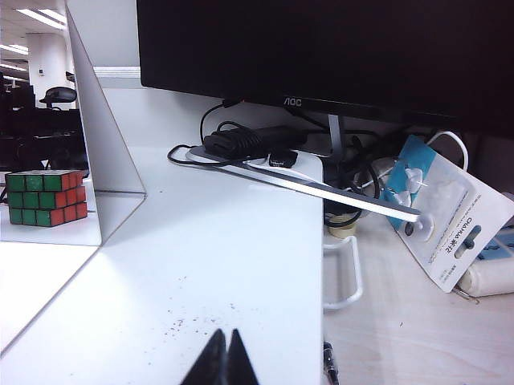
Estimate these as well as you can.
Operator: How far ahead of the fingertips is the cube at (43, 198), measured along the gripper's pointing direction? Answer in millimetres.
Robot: 239 millimetres
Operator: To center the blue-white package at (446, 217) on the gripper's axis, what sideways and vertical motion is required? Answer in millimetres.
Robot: 196 millimetres right, 142 millimetres down
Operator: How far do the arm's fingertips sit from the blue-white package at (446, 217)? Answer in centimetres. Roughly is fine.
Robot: 35 centimetres
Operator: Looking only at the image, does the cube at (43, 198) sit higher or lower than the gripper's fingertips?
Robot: higher
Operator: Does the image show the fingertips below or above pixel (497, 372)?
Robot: above
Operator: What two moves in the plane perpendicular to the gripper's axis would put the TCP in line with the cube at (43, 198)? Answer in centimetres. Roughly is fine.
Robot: 21 centimetres left, 11 centimetres down
